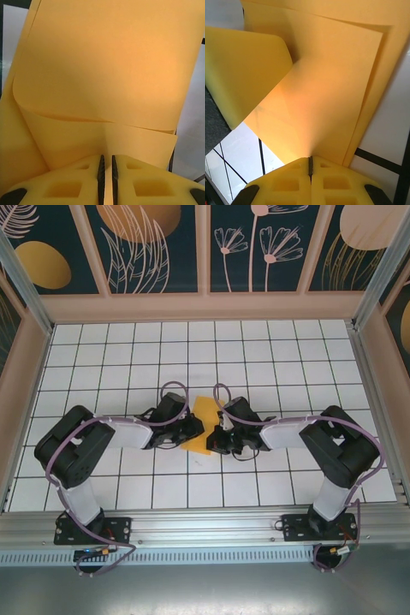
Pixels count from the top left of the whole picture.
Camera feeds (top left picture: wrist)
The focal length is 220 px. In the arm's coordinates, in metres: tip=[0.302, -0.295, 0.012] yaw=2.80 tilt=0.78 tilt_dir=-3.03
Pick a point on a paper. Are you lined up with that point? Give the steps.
Paper: at (117, 49)
Spot straight below the gripper: (102, 161)
Offset right in the image ~ 0.008 m
Offset up in the image ~ 0.049 m
Image right, in the arm's axes = (cos(yaw), sin(yaw)) = (cos(2.80), sin(2.80)) = (-0.942, 0.335)
Image up, in the arm's axes = (-sin(yaw), cos(yaw)) = (-0.335, -0.942)
Move = offset right * image right + offset up * image up = 0.008 * (-0.942, 0.335) + 0.049 * (-0.335, -0.942) = (-0.024, -0.043) m
New position = tip + move = (0.302, -0.295) + (-0.024, -0.043) = (0.278, -0.338) m
Length of the move = sqrt((-0.024)**2 + (-0.043)**2) = 0.049 m
Lined up (within 0.02 m)? 0.049 >= 0.02, so no
